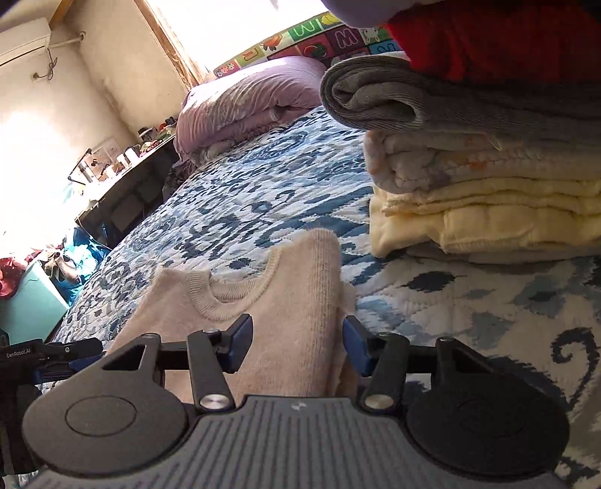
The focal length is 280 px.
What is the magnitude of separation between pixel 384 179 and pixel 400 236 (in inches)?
1.89

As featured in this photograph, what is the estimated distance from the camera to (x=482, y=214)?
15.9cm

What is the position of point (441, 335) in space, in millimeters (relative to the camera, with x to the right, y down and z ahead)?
(95, 53, 161)

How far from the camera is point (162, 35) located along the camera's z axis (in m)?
1.23

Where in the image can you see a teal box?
[26,304]

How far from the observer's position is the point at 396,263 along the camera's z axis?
0.23m

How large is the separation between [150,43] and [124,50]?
10.56 inches

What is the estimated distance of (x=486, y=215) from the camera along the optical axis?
157 mm

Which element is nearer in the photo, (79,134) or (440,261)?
(440,261)

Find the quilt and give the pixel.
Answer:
[263, 195]

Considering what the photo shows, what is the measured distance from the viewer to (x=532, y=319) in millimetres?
130

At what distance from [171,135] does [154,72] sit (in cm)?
53.7

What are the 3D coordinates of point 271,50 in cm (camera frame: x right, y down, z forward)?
(-13.6, -109.1, 120.9)

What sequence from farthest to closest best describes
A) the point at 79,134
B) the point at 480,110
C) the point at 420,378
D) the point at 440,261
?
the point at 79,134, the point at 440,261, the point at 420,378, the point at 480,110

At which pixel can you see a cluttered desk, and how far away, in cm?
(124, 176), 118.5 cm

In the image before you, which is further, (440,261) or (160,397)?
(440,261)

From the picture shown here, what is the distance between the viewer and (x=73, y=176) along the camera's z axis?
127.4 centimetres

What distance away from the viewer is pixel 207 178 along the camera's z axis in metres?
0.87

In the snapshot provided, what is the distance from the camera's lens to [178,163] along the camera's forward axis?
1.51 meters

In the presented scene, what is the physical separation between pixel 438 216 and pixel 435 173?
35 millimetres
